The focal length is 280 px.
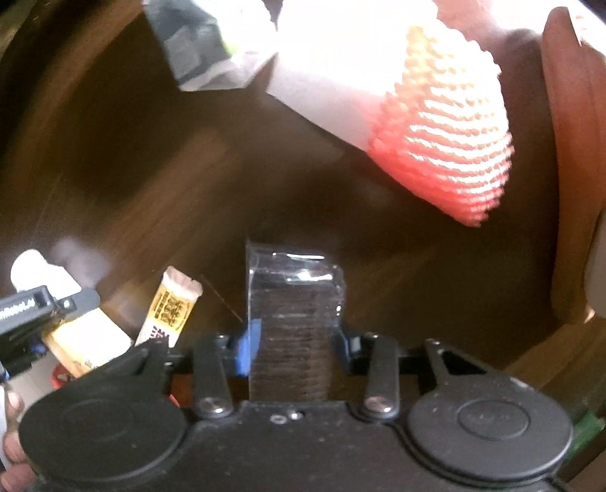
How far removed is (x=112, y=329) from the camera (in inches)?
7.19

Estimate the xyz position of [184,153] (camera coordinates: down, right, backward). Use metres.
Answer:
(-0.066, -0.072, -0.161)

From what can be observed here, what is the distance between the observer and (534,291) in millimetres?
164

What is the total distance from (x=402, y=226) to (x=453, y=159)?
59 mm

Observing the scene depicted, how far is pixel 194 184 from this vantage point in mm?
167

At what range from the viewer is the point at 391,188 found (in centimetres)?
15.7

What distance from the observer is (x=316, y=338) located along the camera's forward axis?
13.0 cm

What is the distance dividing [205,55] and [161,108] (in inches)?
2.12

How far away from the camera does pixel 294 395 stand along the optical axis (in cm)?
13.5

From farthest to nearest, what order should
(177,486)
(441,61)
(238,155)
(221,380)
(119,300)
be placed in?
(119,300)
(238,155)
(441,61)
(221,380)
(177,486)

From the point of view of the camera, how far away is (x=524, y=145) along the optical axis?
0.441 ft

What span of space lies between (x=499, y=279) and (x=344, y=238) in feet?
0.391

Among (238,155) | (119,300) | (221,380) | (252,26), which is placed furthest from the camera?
(119,300)

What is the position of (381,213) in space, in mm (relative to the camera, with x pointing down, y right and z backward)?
(-26, 50, -162)

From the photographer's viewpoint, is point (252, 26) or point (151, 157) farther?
point (151, 157)

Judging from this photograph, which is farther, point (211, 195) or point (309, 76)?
point (211, 195)

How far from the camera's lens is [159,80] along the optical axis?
146mm

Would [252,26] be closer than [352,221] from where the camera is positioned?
Yes

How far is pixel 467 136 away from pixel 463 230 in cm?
7.3

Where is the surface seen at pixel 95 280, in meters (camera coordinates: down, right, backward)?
(0.020, -0.174, -0.199)

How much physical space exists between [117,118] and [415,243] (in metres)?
0.223

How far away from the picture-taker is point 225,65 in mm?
117

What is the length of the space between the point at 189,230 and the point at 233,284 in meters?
0.046
